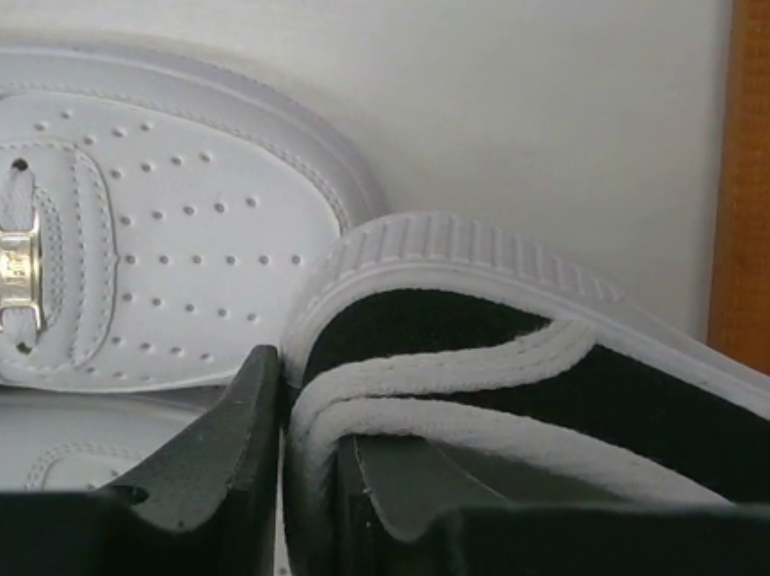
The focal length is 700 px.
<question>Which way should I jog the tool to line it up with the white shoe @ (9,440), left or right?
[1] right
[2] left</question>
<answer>2</answer>
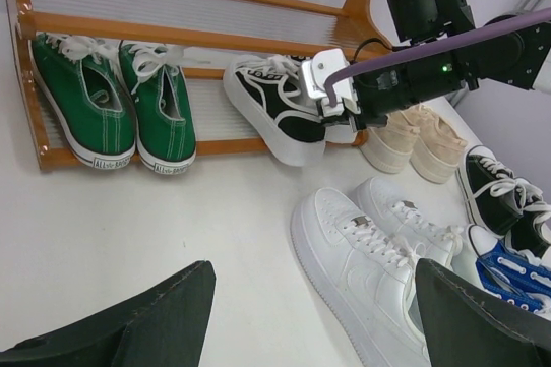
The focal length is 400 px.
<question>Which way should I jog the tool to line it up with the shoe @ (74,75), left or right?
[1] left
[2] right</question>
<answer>1</answer>
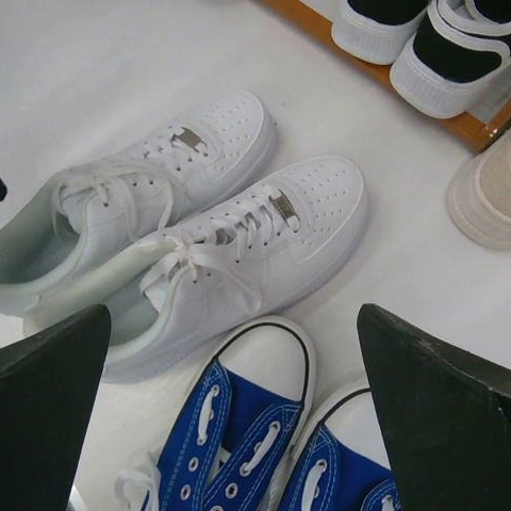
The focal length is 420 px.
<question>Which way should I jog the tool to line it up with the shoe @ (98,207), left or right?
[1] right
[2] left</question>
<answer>2</answer>
